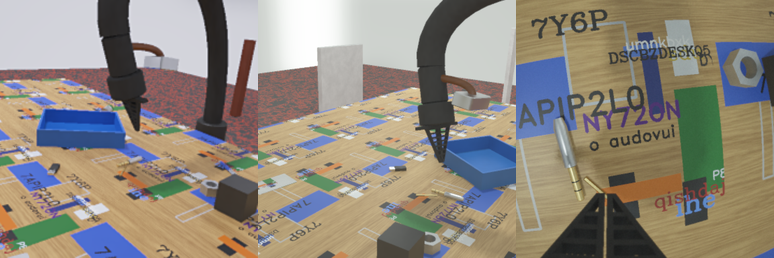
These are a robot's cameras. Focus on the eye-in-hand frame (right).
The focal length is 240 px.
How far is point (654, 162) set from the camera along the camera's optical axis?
0.205 metres

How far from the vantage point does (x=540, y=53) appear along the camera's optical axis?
6.90 inches

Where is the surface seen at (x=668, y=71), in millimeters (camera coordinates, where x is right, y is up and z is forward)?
(21, 49, 202)

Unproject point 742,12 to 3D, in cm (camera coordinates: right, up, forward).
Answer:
(10.2, 11.8, 21.7)

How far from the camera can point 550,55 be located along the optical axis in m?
0.177

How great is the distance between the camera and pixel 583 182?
19.1cm

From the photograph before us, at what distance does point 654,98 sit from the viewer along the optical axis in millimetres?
201

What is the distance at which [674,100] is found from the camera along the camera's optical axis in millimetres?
205

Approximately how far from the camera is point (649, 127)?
20.1 centimetres

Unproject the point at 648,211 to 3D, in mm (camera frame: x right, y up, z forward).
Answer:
(4, -72, 207)

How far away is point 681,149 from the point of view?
0.210 metres

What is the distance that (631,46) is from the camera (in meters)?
0.193

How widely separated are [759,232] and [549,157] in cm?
23.7
